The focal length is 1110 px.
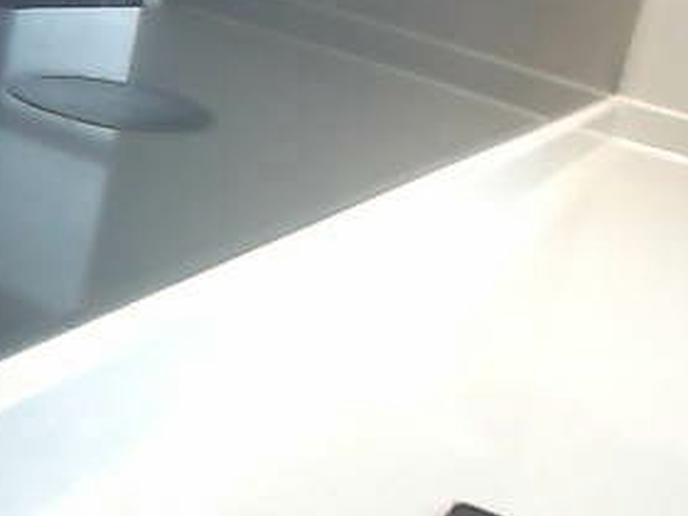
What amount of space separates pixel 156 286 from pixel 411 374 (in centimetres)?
14.0

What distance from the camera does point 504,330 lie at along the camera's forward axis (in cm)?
60.7

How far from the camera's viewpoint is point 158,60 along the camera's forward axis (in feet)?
1.34

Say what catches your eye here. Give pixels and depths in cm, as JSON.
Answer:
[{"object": "pale counter", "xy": [482, 345], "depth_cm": 57.9}]

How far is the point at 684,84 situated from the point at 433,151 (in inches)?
23.26

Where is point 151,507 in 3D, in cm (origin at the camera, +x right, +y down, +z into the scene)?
(-6.3, 8.3, 38.3)

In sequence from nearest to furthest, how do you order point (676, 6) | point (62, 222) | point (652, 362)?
point (62, 222) → point (652, 362) → point (676, 6)

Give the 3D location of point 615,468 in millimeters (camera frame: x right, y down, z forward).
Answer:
(115, 90, 467)

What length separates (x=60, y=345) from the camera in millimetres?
377

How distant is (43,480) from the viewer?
1.227 ft

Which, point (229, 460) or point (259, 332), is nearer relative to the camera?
point (229, 460)

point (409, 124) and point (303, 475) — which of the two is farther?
point (409, 124)

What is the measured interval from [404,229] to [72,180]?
28.2 cm

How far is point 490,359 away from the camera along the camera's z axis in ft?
1.84

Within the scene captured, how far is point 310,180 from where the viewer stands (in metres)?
0.56

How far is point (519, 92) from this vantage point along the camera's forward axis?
849 millimetres

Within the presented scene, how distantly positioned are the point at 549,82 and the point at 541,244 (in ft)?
0.63

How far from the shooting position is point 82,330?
0.39 m
